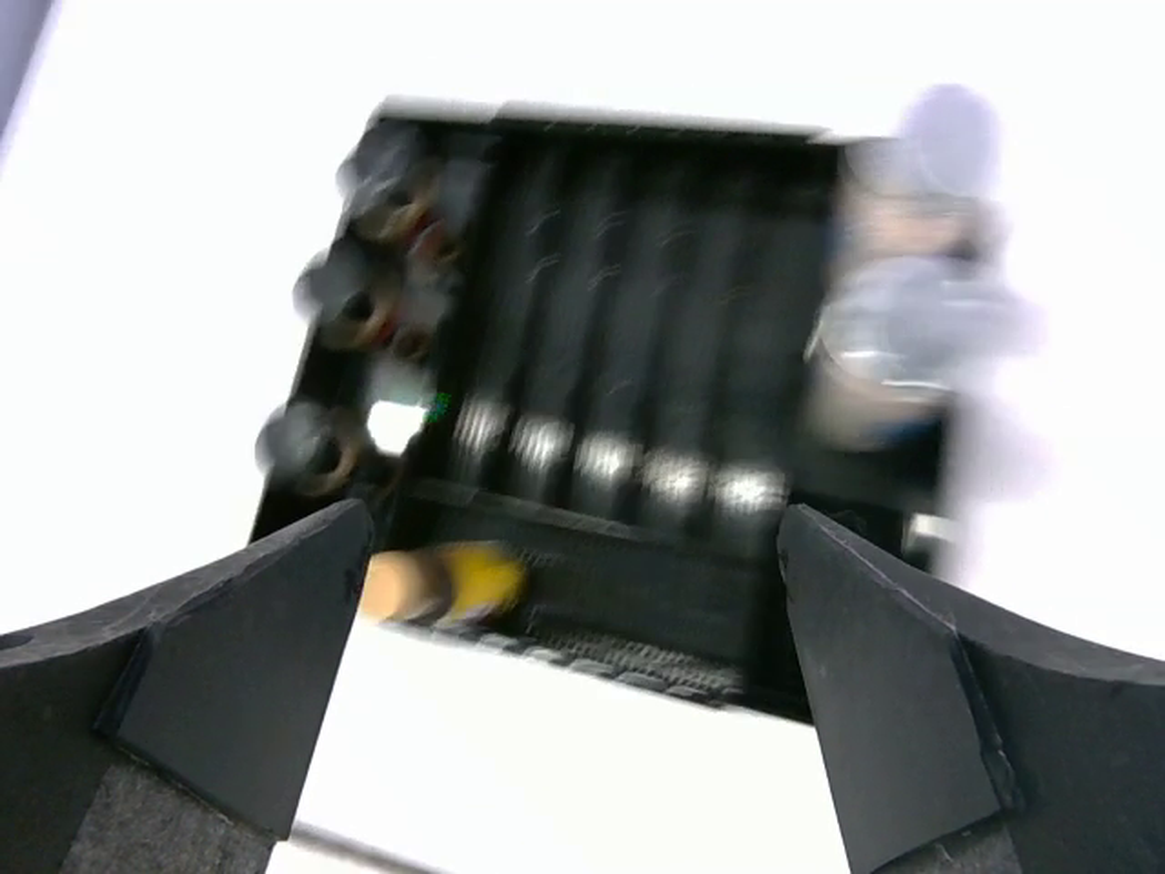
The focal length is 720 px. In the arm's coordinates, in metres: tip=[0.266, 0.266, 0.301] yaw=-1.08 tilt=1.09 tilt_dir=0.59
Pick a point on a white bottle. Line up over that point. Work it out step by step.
White bottle: pixel (892, 346)
Spot straight below the gripper: (686, 561)
Offset right in the picture ≈ 0.095 m
Offset up in the picture ≈ 0.078 m
Picture right, in the arm's axes = (cos(yaw), sin(yaw)) = (cos(-1.08), sin(-1.08)) = (0.471, -0.882)
Picture up, in the arm's axes = (-sin(yaw), cos(yaw)) = (0.882, 0.471)
Move = offset right * picture right + offset up * picture up = 0.095 * (0.471, -0.882) + 0.078 * (0.882, 0.471) = (0.114, -0.047) m
New position = tip + move = (0.266, 0.266) + (0.114, -0.047) = (0.380, 0.219) m
Distance to move = sqrt(0.114^2 + (-0.047)^2) = 0.123 m
Lined up before the move (within 0.02 m)? 0.123 >= 0.02, so no
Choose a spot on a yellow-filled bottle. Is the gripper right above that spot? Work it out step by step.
Yellow-filled bottle: pixel (446, 583)
Spot straight below the gripper: (686, 561)
Offset right in the picture ≈ -0.102 m
Offset up in the picture ≈ -0.013 m
Picture right, in the arm's axes = (cos(yaw), sin(yaw)) = (cos(-1.08), sin(-1.08)) = (0.471, -0.882)
Picture up, in the arm's axes = (-sin(yaw), cos(yaw)) = (0.882, 0.471)
Move = offset right * picture right + offset up * picture up = -0.102 * (0.471, -0.882) + (-0.013) * (0.882, 0.471) = (-0.060, 0.084) m
New position = tip + move = (0.266, 0.266) + (-0.060, 0.084) = (0.206, 0.350) m
Distance to move = sqrt((-0.060)^2 + 0.084^2) = 0.103 m
Lined up (within 0.02 m)? 0.103 >= 0.02, so no
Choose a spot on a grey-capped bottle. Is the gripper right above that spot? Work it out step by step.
Grey-capped bottle: pixel (947, 137)
Spot straight below the gripper: (686, 561)
Offset right in the picture ≈ 0.124 m
Offset up in the picture ≈ 0.166 m
Picture right, in the arm's axes = (cos(yaw), sin(yaw)) = (cos(-1.08), sin(-1.08)) = (0.471, -0.882)
Picture up, in the arm's axes = (-sin(yaw), cos(yaw)) = (0.882, 0.471)
Move = offset right * picture right + offset up * picture up = 0.124 * (0.471, -0.882) + 0.166 * (0.882, 0.471) = (0.205, -0.031) m
New position = tip + move = (0.266, 0.266) + (0.205, -0.031) = (0.471, 0.235) m
Distance to move = sqrt(0.205^2 + (-0.031)^2) = 0.207 m
Lined up (within 0.02 m)? 0.207 >= 0.02, so no
